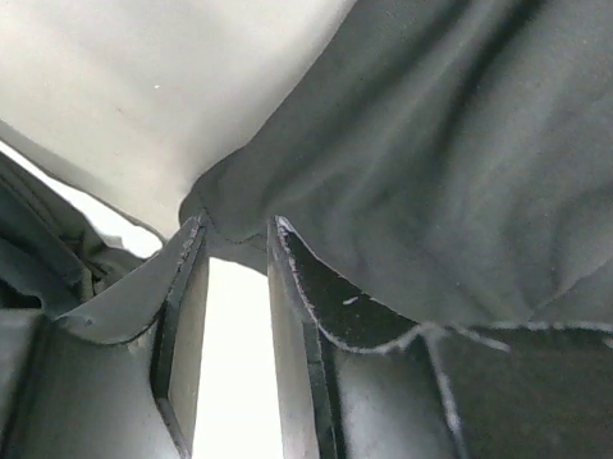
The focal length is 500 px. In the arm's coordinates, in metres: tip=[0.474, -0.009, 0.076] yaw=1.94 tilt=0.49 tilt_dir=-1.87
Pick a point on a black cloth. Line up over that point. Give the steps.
Black cloth: at (449, 157)
Going straight down, the gripper lands at: (286, 155)
Gap right in the picture ≈ 0.055 m
Gap up in the picture ≈ 0.009 m
Picture right, in the arm's axes = (cos(yaw), sin(yaw)) = (cos(1.94), sin(1.94)) = (-0.361, 0.933)
Picture up, in the arm's axes = (-sin(yaw), cos(yaw)) = (-0.933, -0.361)
Move = gap right × picture right + gap up × picture up = 0.055 × (-0.361, 0.933) + 0.009 × (-0.933, -0.361) = (-0.028, 0.048) m
New position = tip + move = (0.474, -0.009) + (-0.028, 0.048) = (0.446, 0.039) m
Length of the move = √((-0.028)² + 0.048²) = 0.056 m
Lined up already (within 0.02 m)? 0.056 ≥ 0.02, so no
